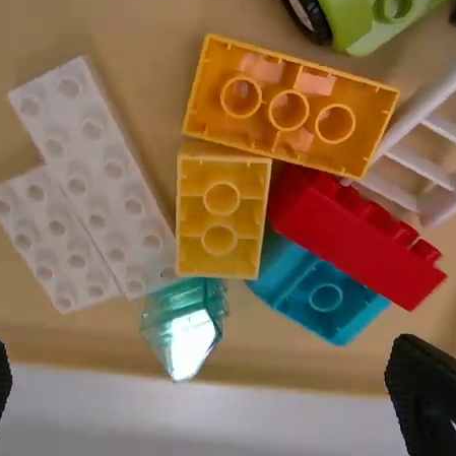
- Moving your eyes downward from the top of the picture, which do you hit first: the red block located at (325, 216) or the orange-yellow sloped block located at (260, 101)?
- the orange-yellow sloped block
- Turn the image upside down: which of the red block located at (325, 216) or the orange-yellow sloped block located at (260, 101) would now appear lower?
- the orange-yellow sloped block
